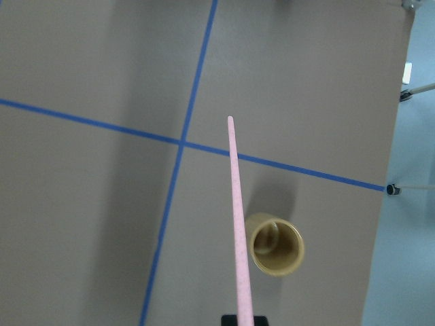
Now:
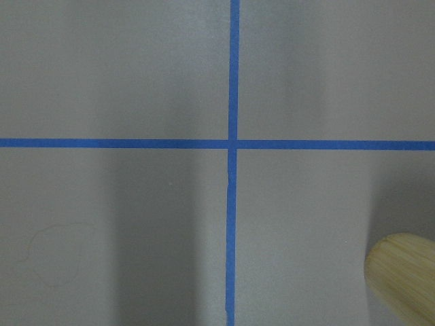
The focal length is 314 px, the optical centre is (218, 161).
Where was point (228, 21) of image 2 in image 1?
[194, 74]
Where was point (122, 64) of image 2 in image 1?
[129, 83]
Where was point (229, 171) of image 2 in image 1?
[177, 157]
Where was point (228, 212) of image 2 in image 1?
[171, 181]
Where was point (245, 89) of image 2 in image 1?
[196, 114]
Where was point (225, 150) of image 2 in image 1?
[177, 145]
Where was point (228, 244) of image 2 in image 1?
[167, 199]
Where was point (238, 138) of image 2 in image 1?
[186, 140]
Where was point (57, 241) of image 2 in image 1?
[64, 177]
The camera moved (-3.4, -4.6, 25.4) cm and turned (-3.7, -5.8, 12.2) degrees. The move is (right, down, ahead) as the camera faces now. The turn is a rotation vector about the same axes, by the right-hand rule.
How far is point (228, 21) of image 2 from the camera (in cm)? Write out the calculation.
Match in image 1: (194, 74)
Lens distortion: small
Without the rotation = (194, 74) rotated by (3.7, 5.8, -12.2) degrees = (205, 56)
Shift in y = 56 - 21 = 35 px
Pixels from centre = 56 - 161 = -105 px
Depth = (focal length * move down - pixels from centre * move ahead) / shift = (314 * (-4.6) - (-105) * 25.4) / 35 = (-1444.4 - (-2667)) / 35 = 1222.6 / 35 = 34.9 cm
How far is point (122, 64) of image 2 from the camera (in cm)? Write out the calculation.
Match in image 1: (129, 83)
Lens distortion: small
Without the rotation = (129, 83) rotated by (3.7, 5.8, -12.2) degrees = (145, 81)
Shift in x = 145 - 122 = 23 px
Pixels from centre = 145 - 218 = -73 px
Depth = (focal length * move right - pixels from centre * move ahead) / shift = (314 * (-3.4) - (-73) * 25.4) / 23 = (-1067.6 - (-1854.2)) / 23 = 786.6 / 23 = 34.2 cm
